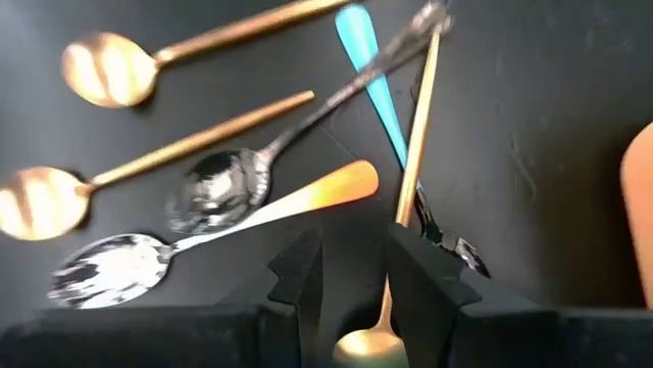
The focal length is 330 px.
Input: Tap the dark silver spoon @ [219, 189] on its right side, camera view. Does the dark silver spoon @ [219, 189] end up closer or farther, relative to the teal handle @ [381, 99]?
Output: farther
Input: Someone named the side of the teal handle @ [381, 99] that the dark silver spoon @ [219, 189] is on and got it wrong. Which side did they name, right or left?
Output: right
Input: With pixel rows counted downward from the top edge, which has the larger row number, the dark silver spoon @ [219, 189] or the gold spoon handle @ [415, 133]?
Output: the dark silver spoon
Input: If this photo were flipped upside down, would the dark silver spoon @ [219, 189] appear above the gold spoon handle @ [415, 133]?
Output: yes
